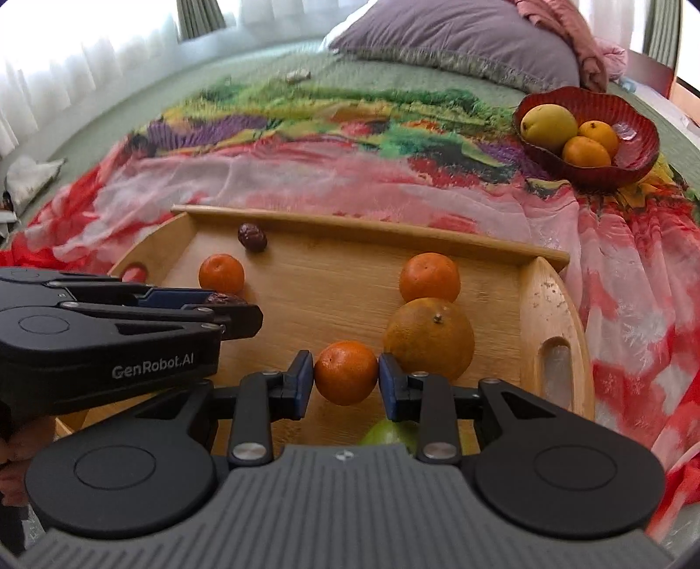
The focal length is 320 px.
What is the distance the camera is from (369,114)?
429mm

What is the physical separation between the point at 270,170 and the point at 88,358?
324 mm

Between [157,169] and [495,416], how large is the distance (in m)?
0.50

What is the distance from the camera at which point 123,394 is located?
0.246 feet

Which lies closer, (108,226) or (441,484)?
(441,484)

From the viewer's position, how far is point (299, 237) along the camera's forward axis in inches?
10.68

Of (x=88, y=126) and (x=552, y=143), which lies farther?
(x=88, y=126)

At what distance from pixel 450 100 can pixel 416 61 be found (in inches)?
12.11

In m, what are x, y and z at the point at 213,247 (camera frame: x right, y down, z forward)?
(-0.120, -0.028, 0.278)

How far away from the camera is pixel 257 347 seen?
0.21 m

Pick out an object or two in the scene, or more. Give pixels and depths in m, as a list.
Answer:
- small tangerine (345, 372): 0.133 m
- larger yellowish orange (429, 338): 0.158 m

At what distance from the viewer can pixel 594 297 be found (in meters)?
0.19

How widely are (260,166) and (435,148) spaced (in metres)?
0.21

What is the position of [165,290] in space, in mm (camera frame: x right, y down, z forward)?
(-100, 6, 162)

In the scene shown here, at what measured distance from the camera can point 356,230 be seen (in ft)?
0.83

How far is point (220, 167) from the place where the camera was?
36.7 centimetres

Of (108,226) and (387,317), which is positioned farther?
(108,226)

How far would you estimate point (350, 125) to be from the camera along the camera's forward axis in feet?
1.37
